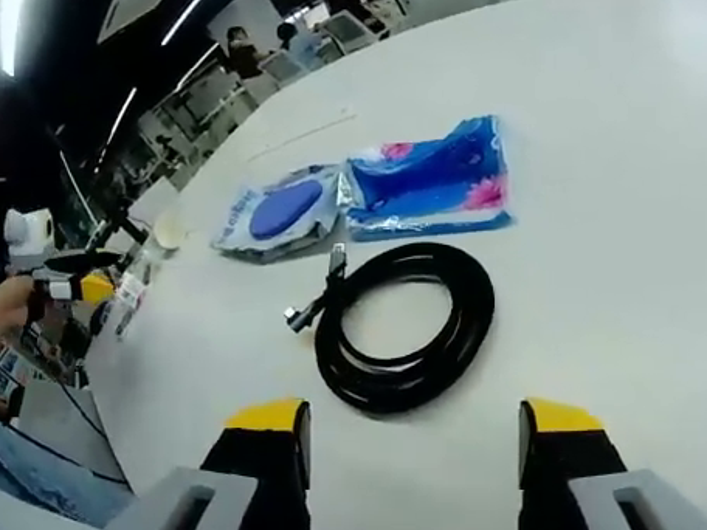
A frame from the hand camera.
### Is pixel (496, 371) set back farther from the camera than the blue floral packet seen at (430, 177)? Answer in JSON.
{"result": false}

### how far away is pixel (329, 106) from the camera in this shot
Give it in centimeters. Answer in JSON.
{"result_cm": 57}

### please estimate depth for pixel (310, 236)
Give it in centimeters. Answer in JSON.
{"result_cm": 27}

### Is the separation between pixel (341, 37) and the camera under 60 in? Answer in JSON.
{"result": false}

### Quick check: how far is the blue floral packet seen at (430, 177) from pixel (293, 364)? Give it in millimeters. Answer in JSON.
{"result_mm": 167}

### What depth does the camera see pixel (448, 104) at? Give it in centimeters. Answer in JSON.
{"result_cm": 33}

